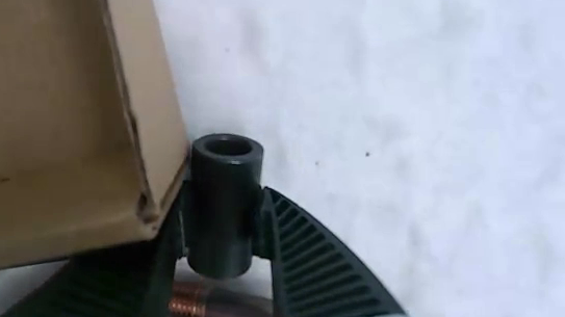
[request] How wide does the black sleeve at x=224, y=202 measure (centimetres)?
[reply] 1.9 cm
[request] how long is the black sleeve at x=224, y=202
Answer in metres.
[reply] 0.038 m
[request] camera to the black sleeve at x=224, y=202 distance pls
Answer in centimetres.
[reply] 11.4 cm
